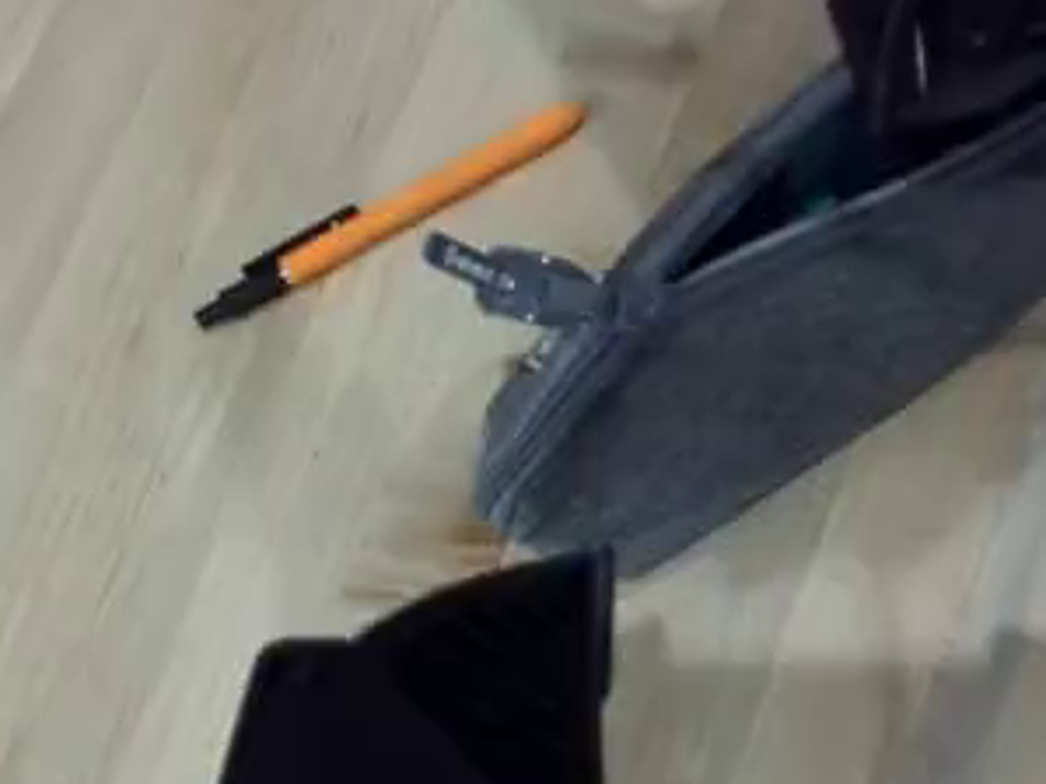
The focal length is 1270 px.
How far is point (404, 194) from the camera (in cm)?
42.1
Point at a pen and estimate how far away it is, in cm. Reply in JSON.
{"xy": [397, 208], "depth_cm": 42.1}
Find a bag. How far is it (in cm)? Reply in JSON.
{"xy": [855, 278], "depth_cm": 33.3}
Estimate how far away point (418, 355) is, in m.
0.42
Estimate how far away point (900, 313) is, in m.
0.35
